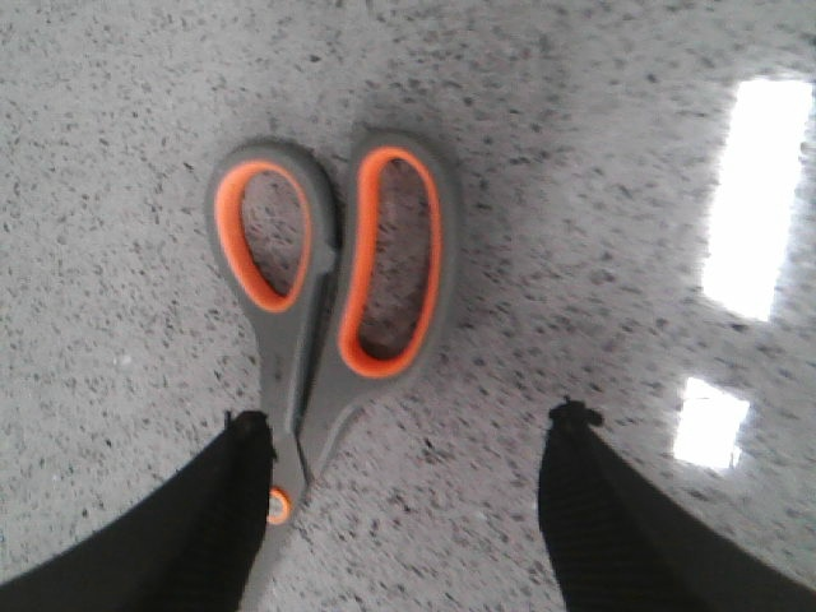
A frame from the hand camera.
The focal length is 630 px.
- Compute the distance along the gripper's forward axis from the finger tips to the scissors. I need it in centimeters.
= 7.1
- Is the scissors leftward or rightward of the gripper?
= left
